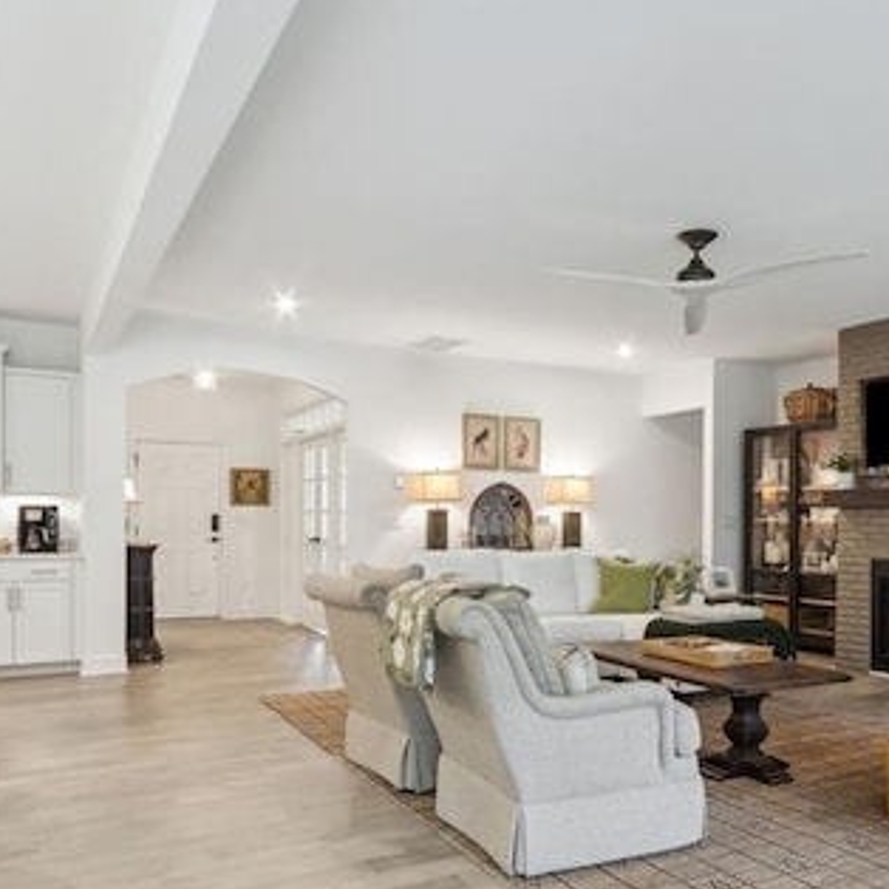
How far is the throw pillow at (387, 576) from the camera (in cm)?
406.6
